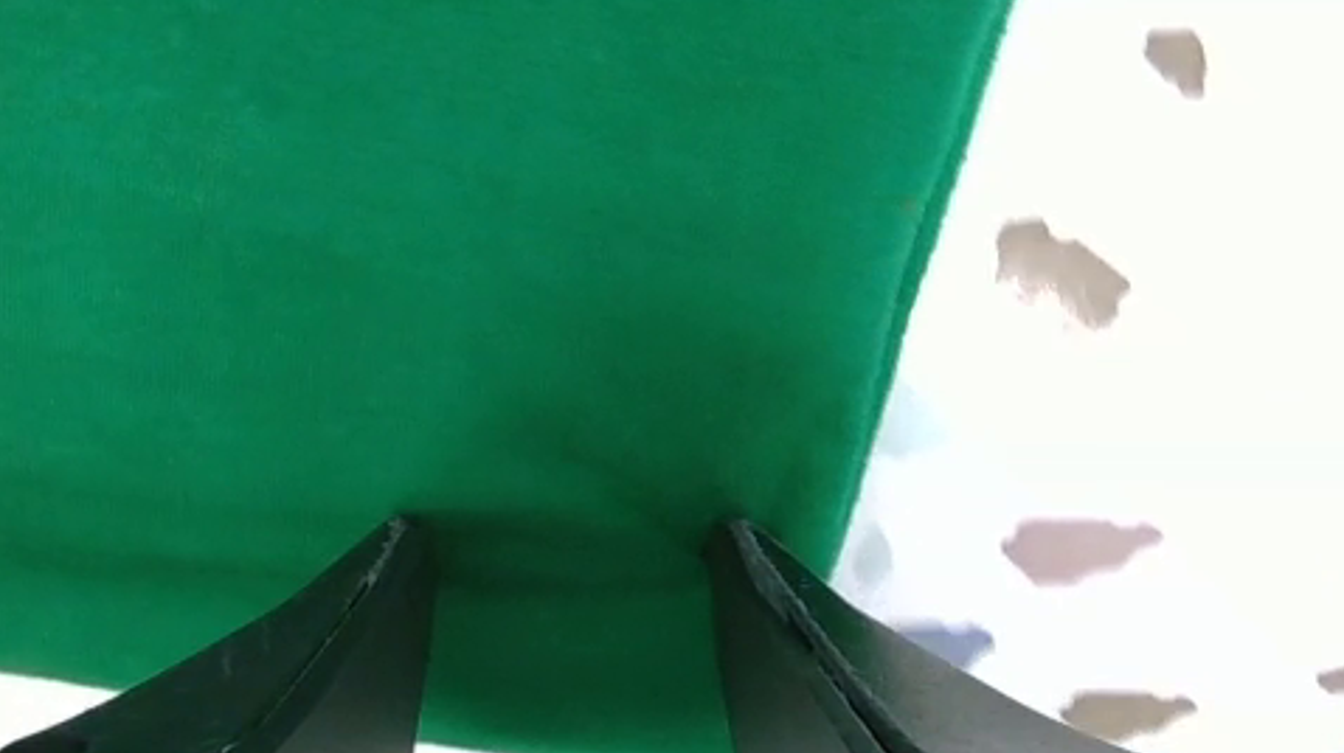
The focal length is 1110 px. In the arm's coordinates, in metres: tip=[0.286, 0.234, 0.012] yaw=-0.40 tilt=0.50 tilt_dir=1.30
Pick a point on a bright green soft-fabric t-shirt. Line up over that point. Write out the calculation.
Bright green soft-fabric t-shirt: pixel (223, 144)
Where the gripper would land: (568, 546)
Gap right in the image ≈ -0.039 m
Gap up in the image ≈ 0.053 m
Image right, in the arm's axes = (cos(yaw), sin(yaw)) = (cos(-0.40), sin(-0.40)) = (0.921, -0.389)
Image up, in the arm's axes = (-sin(yaw), cos(yaw)) = (0.389, 0.921)
Move = gap right × image right + gap up × image up = -0.039 × (0.921, -0.389) + 0.053 × (0.389, 0.921) = (-0.015, 0.064) m
New position = tip + move = (0.286, 0.234) + (-0.015, 0.064) = (0.271, 0.298) m
Distance to move = √((-0.015)² + 0.064²) = 0.066 m
Lined up already (within 0.02 m)? 0.066 ≥ 0.02, so no
